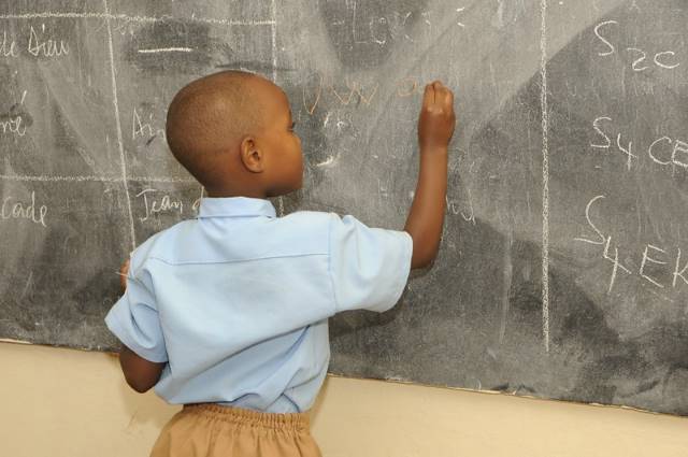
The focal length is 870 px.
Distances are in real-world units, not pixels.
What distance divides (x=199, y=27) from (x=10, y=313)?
84cm

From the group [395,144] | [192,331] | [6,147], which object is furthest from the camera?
[6,147]

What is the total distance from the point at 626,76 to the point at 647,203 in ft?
0.74

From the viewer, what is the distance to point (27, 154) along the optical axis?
198cm

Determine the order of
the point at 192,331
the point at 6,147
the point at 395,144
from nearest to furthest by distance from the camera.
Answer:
the point at 192,331 < the point at 395,144 < the point at 6,147

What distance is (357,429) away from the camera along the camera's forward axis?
189cm

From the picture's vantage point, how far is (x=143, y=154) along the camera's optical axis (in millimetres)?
1882

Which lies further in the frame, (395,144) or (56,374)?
(56,374)

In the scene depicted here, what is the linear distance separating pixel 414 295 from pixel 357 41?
51cm

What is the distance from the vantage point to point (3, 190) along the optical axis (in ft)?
6.63

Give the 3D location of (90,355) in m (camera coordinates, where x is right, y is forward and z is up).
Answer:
(-0.61, 2.11, -0.31)

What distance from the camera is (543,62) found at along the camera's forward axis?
5.08ft

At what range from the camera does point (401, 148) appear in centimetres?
167

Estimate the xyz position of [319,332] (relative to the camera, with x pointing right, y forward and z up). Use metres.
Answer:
(-0.04, 1.50, -0.18)

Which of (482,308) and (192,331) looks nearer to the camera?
(192,331)

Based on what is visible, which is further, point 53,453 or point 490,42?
point 53,453

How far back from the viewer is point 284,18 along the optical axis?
172cm

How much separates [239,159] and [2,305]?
3.35 ft

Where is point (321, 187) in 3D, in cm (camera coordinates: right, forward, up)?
(-4, 175, 8)

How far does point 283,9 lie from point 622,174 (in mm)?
720

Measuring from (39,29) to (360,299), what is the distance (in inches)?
41.5

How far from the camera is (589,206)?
156cm

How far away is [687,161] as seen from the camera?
1488 mm
